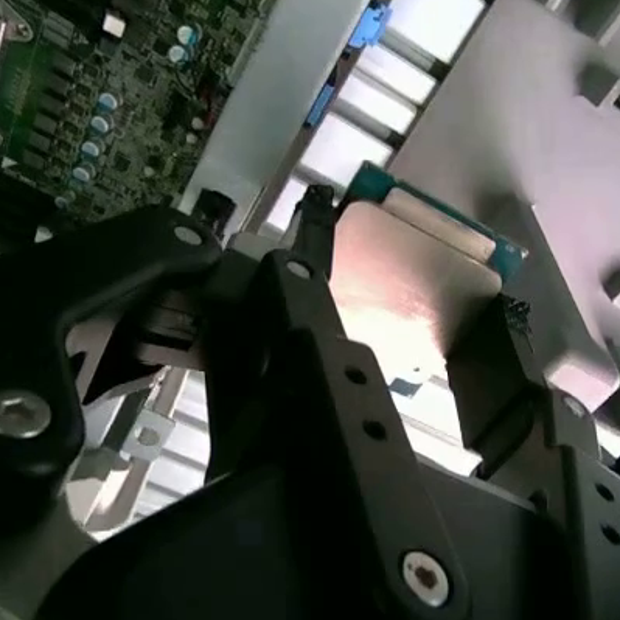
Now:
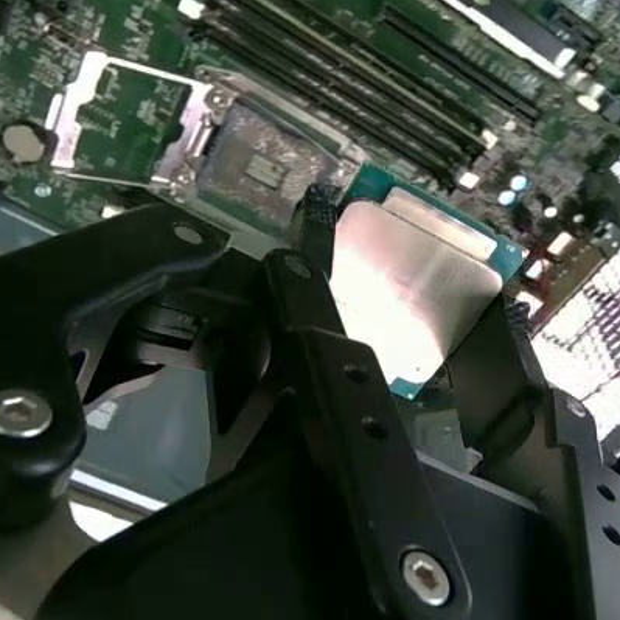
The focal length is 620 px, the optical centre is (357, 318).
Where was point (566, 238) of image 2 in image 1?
hidden
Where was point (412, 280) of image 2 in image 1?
moved
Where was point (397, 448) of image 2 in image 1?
on the gripper
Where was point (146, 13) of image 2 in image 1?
out of view
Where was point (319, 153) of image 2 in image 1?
out of view
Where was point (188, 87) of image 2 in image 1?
out of view
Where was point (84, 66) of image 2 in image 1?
out of view
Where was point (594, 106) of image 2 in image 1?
out of view
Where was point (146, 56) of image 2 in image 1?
out of view
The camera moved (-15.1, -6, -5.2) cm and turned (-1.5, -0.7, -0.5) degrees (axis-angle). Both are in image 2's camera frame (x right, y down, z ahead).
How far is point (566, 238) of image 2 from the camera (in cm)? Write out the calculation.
In image 1: hidden, so can't triangulate
Estimated depth: about 32.3 cm
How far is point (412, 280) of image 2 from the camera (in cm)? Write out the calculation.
In image 1: it moved, so can't triangulate
Estimated depth: about 14.5 cm
